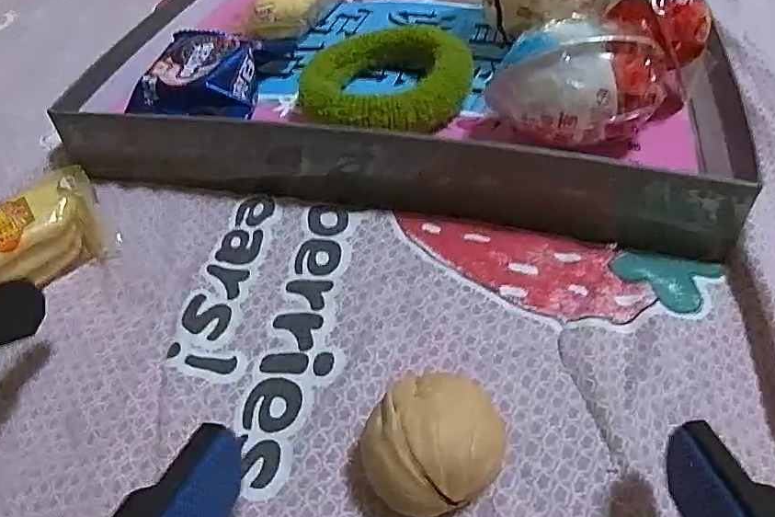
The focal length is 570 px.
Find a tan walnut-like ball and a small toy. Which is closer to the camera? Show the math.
Tan walnut-like ball: pixel (433, 442), depth ≈ 11.4 cm
Small toy: pixel (581, 82), depth ≈ 18.9 cm
Compare the depths: 11.4 < 18.9
Answer: tan walnut-like ball
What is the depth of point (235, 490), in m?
0.115
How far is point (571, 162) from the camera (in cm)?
17.8
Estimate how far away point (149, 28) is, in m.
0.266
